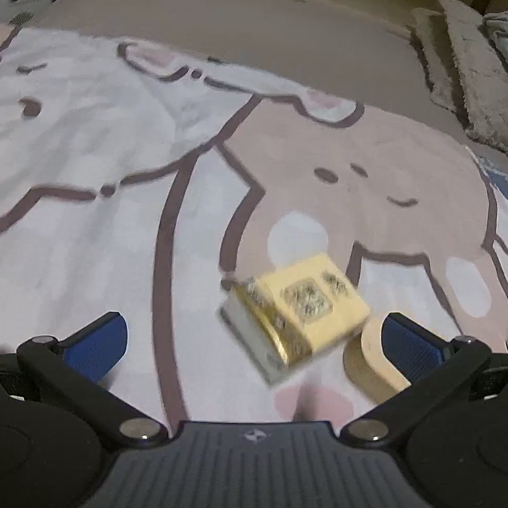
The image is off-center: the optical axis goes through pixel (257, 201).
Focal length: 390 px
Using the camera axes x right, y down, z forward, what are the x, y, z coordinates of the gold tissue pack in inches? 0.7, 1.9, 7.9
